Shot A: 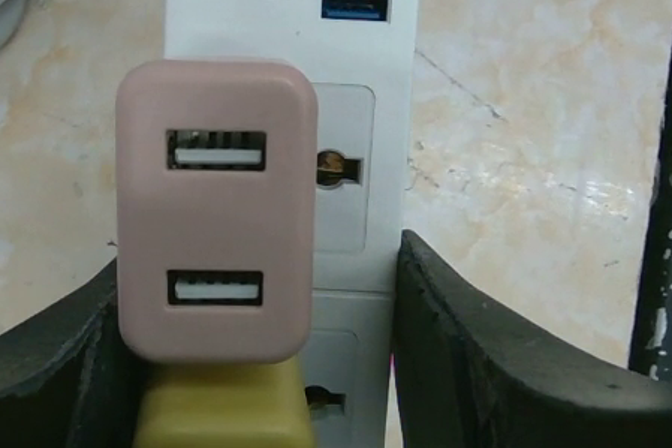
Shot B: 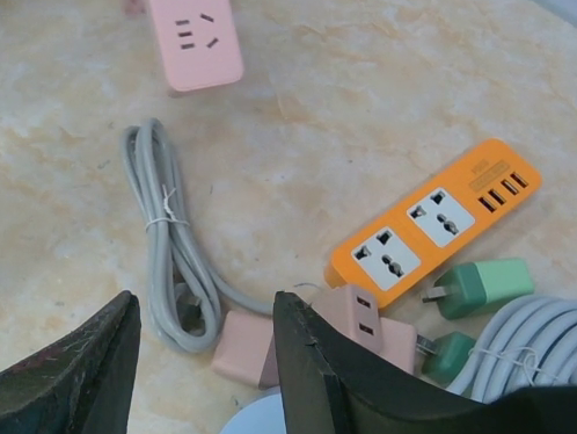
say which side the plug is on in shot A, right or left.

Left.

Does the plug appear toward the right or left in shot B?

Right.

